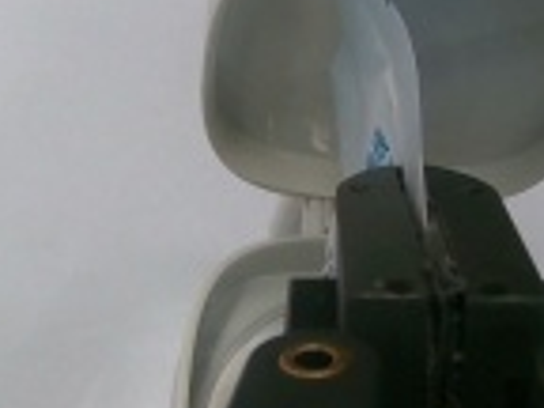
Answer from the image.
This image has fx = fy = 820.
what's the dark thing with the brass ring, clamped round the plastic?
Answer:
The robot's gripper
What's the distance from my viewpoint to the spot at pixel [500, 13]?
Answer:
About 13.4 cm.
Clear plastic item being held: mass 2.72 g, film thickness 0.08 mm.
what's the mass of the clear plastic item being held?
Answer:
2.72 g
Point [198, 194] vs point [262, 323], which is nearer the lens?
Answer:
Point [262, 323] is the nearer one.
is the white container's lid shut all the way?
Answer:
No, the lid is flipped open.
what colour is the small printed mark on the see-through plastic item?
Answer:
Blue
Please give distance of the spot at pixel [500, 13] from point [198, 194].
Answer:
17.4 cm
